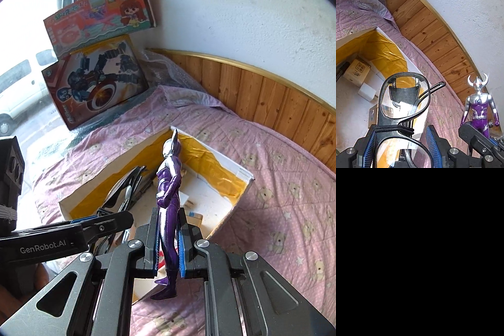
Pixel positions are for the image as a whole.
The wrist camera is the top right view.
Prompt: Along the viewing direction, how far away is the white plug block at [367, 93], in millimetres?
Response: 300mm or so.

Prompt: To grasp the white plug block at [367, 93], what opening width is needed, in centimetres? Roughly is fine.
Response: It's about 4cm across.

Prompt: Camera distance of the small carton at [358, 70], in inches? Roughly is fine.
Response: I'd estimate 12in.

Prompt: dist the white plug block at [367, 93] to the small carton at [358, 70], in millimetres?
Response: They're about 65mm apart.

